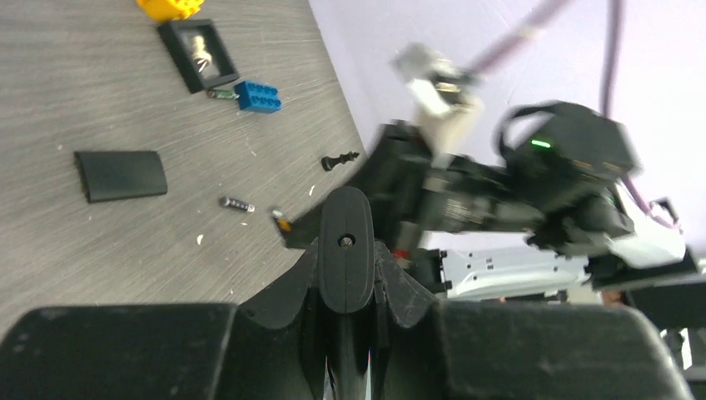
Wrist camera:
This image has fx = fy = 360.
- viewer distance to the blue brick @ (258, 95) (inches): 18
